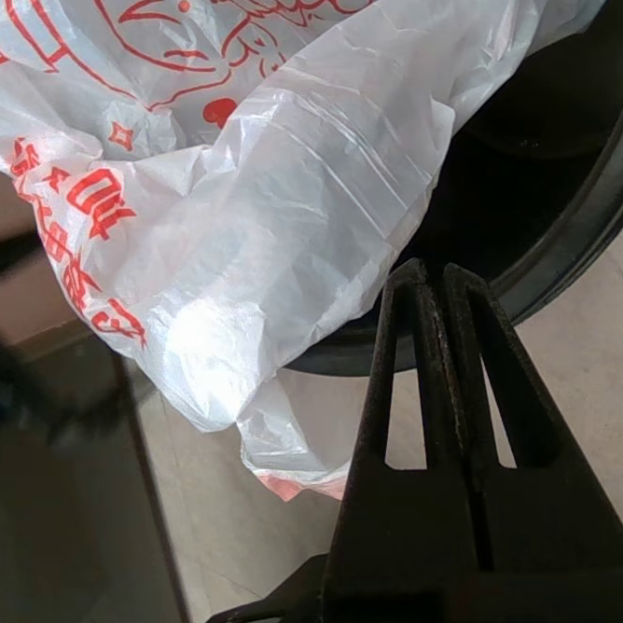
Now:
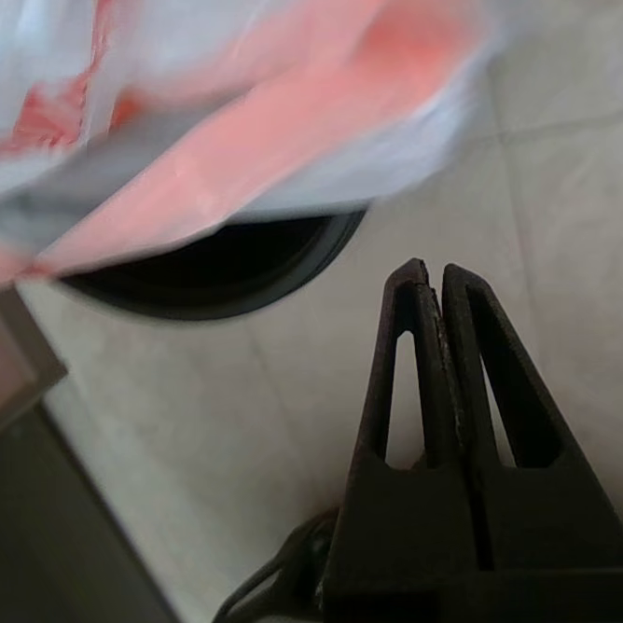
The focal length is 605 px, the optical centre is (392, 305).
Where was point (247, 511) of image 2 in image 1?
[278, 514]
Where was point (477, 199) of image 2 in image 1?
out of view
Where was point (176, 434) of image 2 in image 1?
hidden
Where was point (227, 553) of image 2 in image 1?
[246, 546]
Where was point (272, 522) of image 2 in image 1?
[300, 535]
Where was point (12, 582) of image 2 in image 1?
[33, 502]
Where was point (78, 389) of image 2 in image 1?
hidden
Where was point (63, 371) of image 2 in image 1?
hidden
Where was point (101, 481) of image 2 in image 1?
[148, 428]
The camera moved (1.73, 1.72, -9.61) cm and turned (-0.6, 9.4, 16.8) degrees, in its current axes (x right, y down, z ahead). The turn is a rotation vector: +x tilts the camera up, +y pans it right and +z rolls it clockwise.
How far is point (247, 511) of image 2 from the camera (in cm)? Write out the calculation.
Same point in image 1: (278, 514)
Lens distortion: small
With the camera's turn undone = (278, 514) rotated by (0.6, -9.4, -16.8) degrees = (241, 554)
Disparity in y = 554 − 511 = 43 px
Pixels from centre = 554 − 305 = 249 px
Depth = (focal length × move down − pixels from centre × move ahead) / disparity = (605 × 1.72 − 249 × (-9.61)) / 43 = (1040.6 − (-2392.89)) / 43 = 3433.49 / 43 = 79.8 cm
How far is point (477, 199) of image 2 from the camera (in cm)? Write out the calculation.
Same point in image 1: out of view, so can't triangulate
Depth ≈ 50.7 cm
